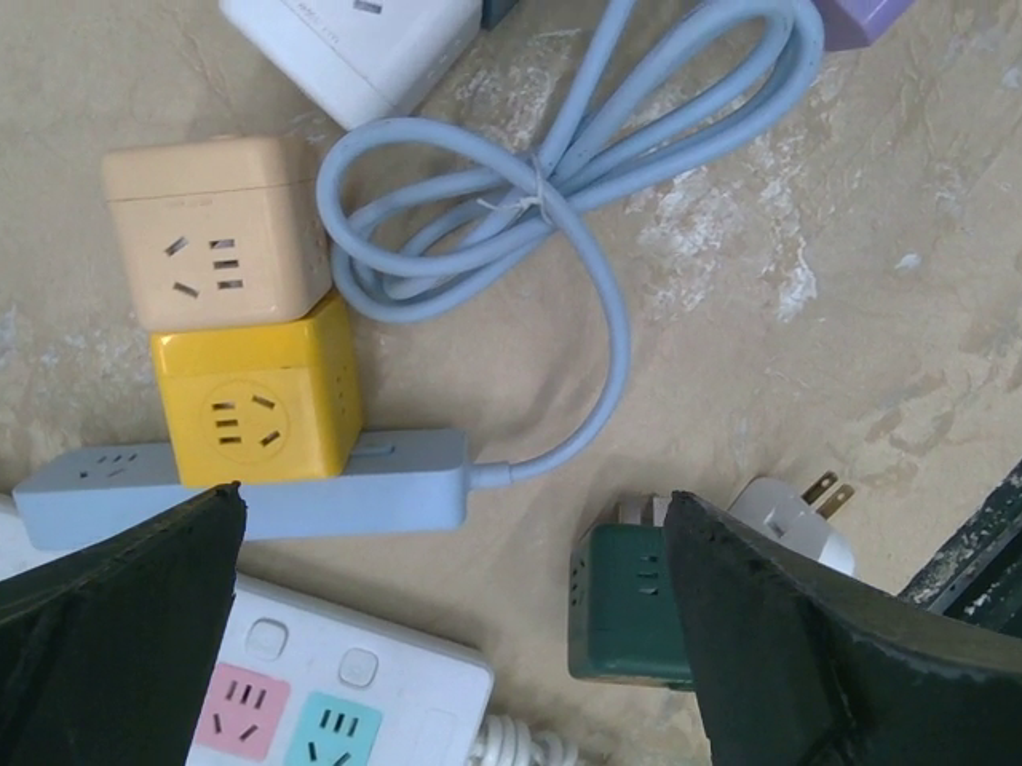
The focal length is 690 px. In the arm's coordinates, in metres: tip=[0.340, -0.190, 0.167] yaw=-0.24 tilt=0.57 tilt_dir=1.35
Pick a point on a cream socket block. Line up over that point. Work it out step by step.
Cream socket block: pixel (224, 246)
Spot straight below the gripper: (473, 351)
Error right in the picture ~ -0.075 m
Error up in the picture ~ 0.049 m
Picture right, in the arm's axes = (cos(yaw), sin(yaw)) = (cos(-0.24), sin(-0.24)) = (0.971, -0.238)
Picture up, in the arm's axes = (-sin(yaw), cos(yaw)) = (0.238, 0.971)
Move = error right * picture right + error up * picture up = -0.075 * (0.971, -0.238) + 0.049 * (0.238, 0.971) = (-0.061, 0.065) m
New position = tip + move = (0.340, -0.190) + (-0.061, 0.065) = (0.279, -0.125) m
Length of the move = sqrt((-0.061)**2 + 0.065**2) = 0.089 m
Already lined up (within 0.02 m)? 0.089 >= 0.02, so no
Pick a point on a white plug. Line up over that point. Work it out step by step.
White plug: pixel (364, 51)
Spot straight below the gripper: (473, 351)
Error right in the picture ~ -0.030 m
Error up in the picture ~ 0.104 m
Picture right, in the arm's axes = (cos(yaw), sin(yaw)) = (cos(-0.24), sin(-0.24)) = (0.971, -0.238)
Picture up, in the arm's axes = (-sin(yaw), cos(yaw)) = (0.238, 0.971)
Move = error right * picture right + error up * picture up = -0.030 * (0.971, -0.238) + 0.104 * (0.238, 0.971) = (-0.004, 0.108) m
New position = tip + move = (0.340, -0.190) + (-0.004, 0.108) = (0.336, -0.082) m
Length of the move = sqrt((-0.004)**2 + 0.108**2) = 0.108 m
Already lined up (within 0.02 m)? 0.108 >= 0.02, so no
